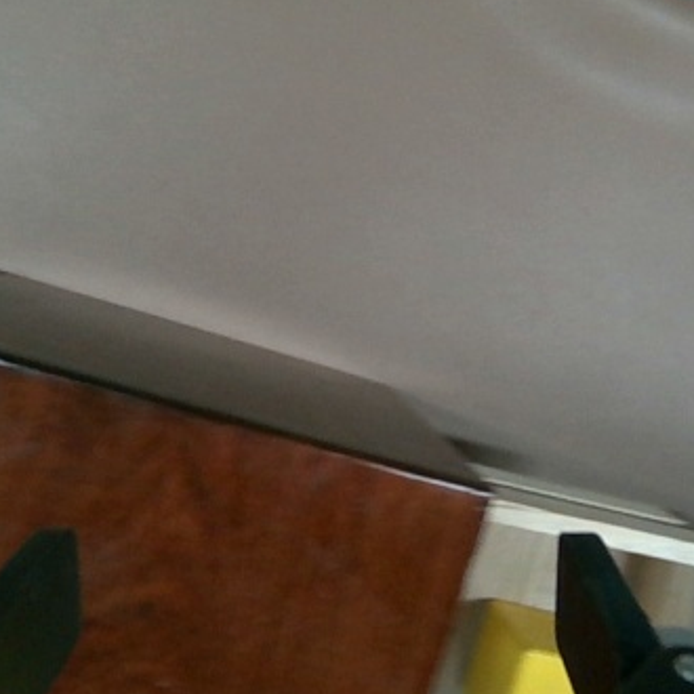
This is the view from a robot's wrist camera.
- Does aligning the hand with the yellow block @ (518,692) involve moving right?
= Yes
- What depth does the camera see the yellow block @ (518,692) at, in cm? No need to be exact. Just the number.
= 34
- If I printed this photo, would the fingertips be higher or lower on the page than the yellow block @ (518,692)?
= Higher
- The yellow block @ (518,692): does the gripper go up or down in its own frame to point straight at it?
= down
